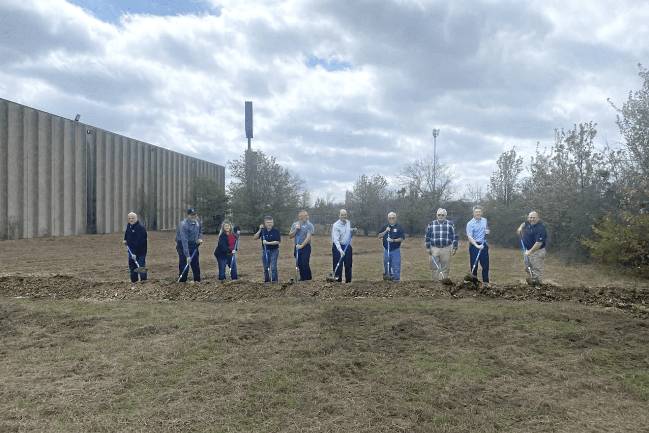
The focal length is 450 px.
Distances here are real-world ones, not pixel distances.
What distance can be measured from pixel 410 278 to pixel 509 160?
85.5 feet

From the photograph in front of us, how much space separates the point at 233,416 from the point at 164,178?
35935 millimetres

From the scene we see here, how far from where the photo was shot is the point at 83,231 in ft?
88.1

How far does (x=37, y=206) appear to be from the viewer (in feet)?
76.4

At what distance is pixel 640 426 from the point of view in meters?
3.19

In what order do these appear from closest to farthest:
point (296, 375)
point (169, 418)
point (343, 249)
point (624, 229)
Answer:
1. point (169, 418)
2. point (296, 375)
3. point (343, 249)
4. point (624, 229)

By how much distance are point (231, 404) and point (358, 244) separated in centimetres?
2203

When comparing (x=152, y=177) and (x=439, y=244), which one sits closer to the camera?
(x=439, y=244)

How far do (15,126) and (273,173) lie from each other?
15.5 metres

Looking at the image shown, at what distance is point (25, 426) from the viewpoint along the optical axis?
3.17m

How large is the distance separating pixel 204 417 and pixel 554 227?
66.2 feet

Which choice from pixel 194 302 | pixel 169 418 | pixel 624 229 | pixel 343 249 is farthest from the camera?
pixel 624 229

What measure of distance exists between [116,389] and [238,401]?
1.11 m

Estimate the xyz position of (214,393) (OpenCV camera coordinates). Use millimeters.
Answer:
(-923, 1487, 3736)

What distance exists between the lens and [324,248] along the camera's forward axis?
22.2 metres

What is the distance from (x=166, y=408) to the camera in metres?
3.45

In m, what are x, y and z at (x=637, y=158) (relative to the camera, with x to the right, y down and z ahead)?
(10.81, -1.99, 15.39)

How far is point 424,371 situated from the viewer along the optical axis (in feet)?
14.0

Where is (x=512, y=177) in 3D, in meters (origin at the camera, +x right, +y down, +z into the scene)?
(14.30, -2.94, 33.94)

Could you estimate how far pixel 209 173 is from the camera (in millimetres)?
46031

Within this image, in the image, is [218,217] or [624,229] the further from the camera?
[218,217]

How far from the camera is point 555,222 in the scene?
1994cm

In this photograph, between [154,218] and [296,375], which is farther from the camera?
[154,218]
